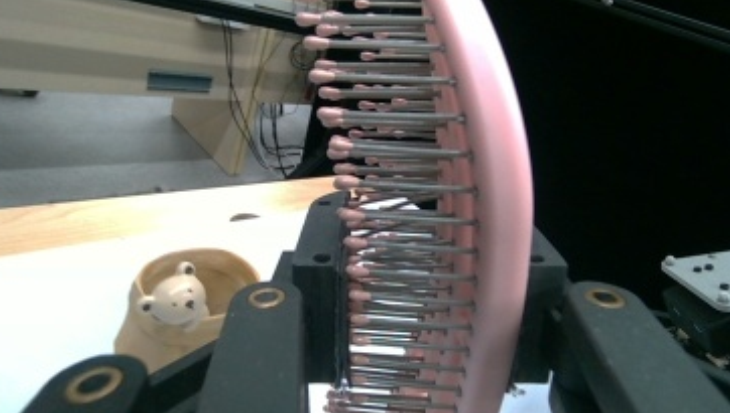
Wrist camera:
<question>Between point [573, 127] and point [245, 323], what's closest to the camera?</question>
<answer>point [245, 323]</answer>
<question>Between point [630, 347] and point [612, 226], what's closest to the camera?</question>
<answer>point [630, 347]</answer>
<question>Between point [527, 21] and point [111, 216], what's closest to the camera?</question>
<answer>point [111, 216]</answer>
